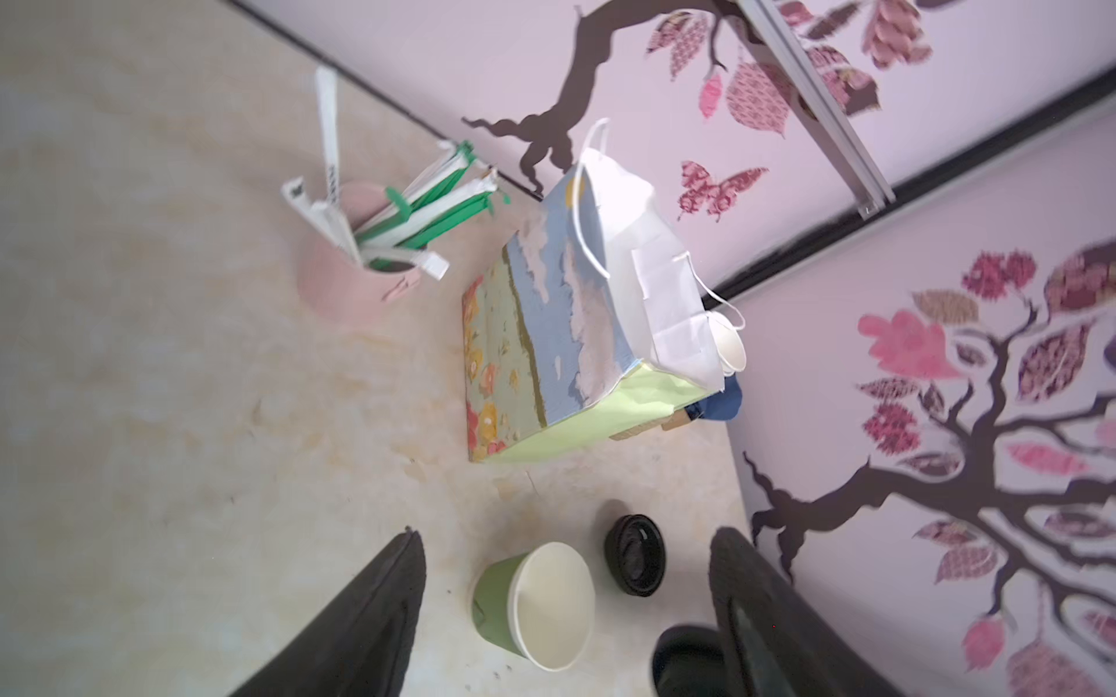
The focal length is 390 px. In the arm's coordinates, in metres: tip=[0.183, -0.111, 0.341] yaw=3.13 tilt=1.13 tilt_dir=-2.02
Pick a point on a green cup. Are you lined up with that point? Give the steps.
Green cup: pixel (535, 606)
Spot straight below the gripper: (280, 560)
Offset right in the image: about 0.172 m
Offset up in the image: about -0.033 m
Image right, in the arm's axes = (cos(yaw), sin(yaw)) = (cos(3.13), sin(3.13)) = (-1.000, 0.012)
Image up, in the arm's axes = (-sin(yaw), cos(yaw)) = (-0.012, -1.000)
Move = offset right * image right + offset up * image up = 0.172 * (-1.000, 0.012) + (-0.033) * (-0.012, -1.000) = (-0.172, 0.035) m
Goal = tip + move = (0.183, -0.111) + (-0.172, 0.035) = (0.011, -0.076) m
Length of the move = sqrt((-0.172)^2 + 0.035^2) = 0.176 m
Lined up (within 0.02 m)? 0.176 >= 0.02, so no
